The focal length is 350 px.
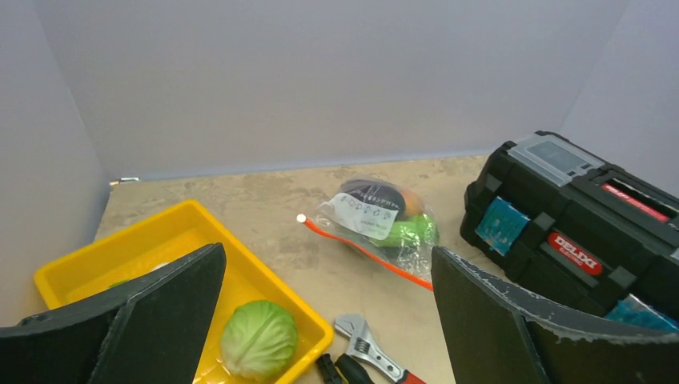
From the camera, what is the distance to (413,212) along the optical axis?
0.580 meters

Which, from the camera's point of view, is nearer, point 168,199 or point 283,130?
point 168,199

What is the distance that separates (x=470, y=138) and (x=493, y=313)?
0.930 metres

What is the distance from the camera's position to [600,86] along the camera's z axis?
0.880m

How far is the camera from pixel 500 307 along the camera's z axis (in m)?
0.083

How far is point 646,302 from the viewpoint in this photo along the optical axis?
1.448 feet

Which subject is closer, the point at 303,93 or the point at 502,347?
the point at 502,347

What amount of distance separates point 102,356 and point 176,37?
0.676 metres

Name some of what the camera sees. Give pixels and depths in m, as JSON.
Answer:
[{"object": "toolbox", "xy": [576, 232], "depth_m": 0.499}, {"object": "smooth red zipper", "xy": [365, 250], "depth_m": 0.554}]

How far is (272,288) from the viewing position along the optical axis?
1.693ft

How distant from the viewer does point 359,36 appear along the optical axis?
2.282 feet

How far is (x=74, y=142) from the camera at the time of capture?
2.064 feet

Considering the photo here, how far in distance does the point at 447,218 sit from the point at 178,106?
606 mm

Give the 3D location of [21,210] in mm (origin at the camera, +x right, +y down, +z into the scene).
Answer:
(-444, 24, 470)

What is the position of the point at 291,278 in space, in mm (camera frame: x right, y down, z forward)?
(-90, 146, 593)

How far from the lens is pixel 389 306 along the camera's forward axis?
0.568 m

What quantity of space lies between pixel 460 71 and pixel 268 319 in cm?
68.6

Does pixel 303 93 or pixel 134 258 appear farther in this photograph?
pixel 303 93
